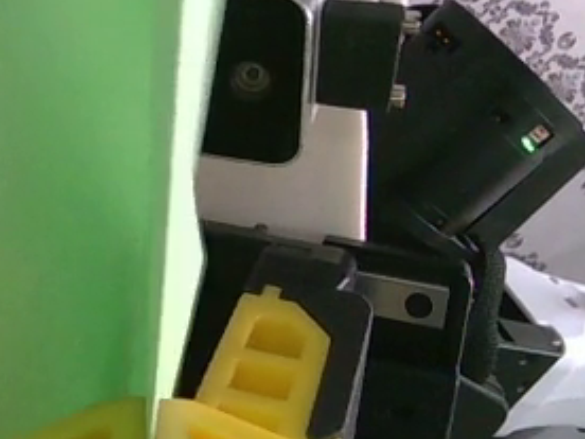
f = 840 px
Question: Which of point (382,83) and point (263,382) is the camera farther from? Answer in a sentence.
Answer: It's point (382,83).

Question: Point (257,338) closer than 7cm to the lens? (Y/N)
Answer: N

Question: Check which of point (446,236) and point (327,416) is farther from the camera. Answer in a sentence.
Answer: The more distant is point (446,236).

Question: Camera-to-point (437,418) range? (in cm) Tell me briefly.
Answer: 20.1cm, roughly.

Question: Next, the distance between point (263,382) and point (446,236). (in cm) Answer in a sentence.
Answer: They're about 12.4cm apart.

Question: the depth at point (350,431)? (in cm) Tell me briefly.
Answer: 16.1cm or so.

Question: What's the spatial distance between point (437,418) and point (382,83)? (in cm) Tell me briefly.
Answer: ~7.7cm

